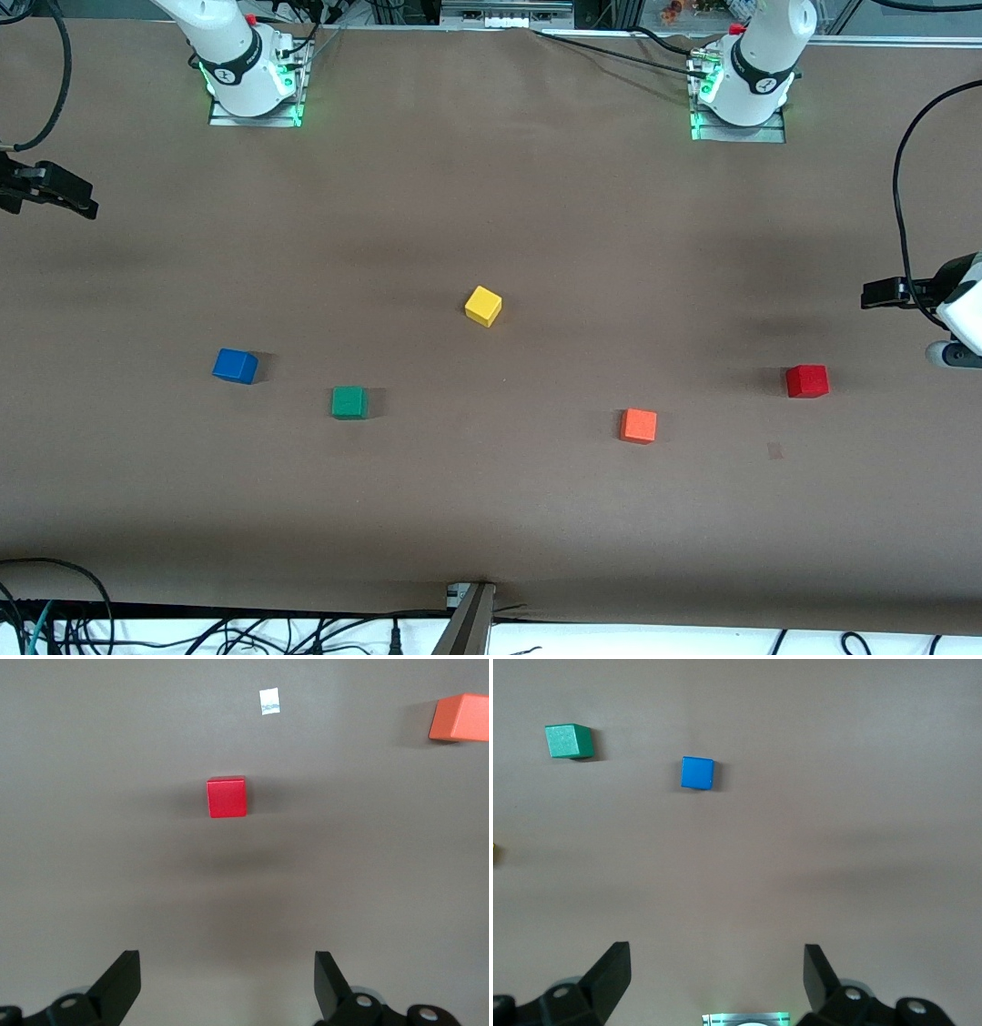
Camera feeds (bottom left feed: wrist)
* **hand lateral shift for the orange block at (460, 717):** Right 26.6 cm.
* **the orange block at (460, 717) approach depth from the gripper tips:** 20.6 cm.
